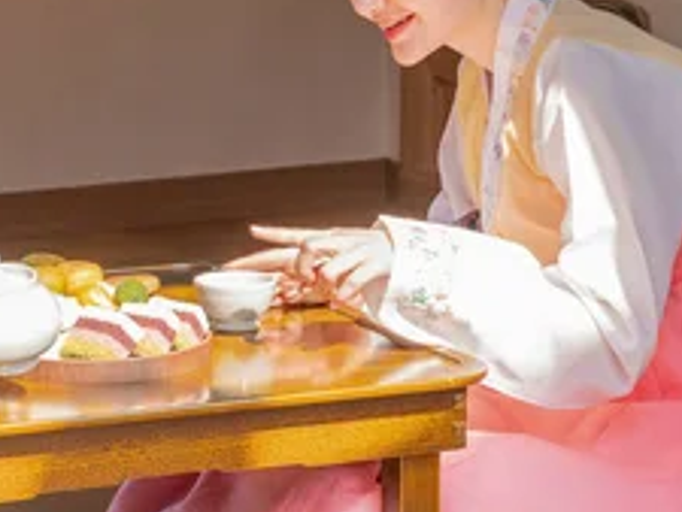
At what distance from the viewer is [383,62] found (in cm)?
874

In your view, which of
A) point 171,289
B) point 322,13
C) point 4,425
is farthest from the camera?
point 322,13

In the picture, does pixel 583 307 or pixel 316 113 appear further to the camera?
pixel 316 113

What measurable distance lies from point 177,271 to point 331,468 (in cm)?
40

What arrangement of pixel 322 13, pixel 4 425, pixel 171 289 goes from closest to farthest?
1. pixel 4 425
2. pixel 171 289
3. pixel 322 13

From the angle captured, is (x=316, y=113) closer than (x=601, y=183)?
No

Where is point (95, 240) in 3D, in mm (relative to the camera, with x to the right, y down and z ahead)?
(-495, -31, 8353)

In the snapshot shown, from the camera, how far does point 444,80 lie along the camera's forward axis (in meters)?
8.39

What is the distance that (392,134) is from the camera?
8795 mm

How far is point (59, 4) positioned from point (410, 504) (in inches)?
150

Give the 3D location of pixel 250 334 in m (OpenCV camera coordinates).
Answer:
(-0.11, 0.09, 4.81)

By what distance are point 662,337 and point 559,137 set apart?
350 millimetres

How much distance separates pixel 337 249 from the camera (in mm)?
4766

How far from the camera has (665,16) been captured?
7.41 metres

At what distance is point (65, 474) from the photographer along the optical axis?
14.3 ft

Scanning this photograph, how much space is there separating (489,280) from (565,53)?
12.3 inches

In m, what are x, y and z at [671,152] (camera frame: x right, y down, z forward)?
(0.39, -0.12, 4.88)

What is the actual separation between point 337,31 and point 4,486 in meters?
4.47

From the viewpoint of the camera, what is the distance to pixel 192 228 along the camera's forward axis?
8.52 m

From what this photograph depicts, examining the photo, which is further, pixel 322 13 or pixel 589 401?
pixel 322 13

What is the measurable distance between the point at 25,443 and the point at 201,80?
433 cm

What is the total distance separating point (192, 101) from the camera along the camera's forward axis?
28.2ft

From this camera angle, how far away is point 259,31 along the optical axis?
8.64 m
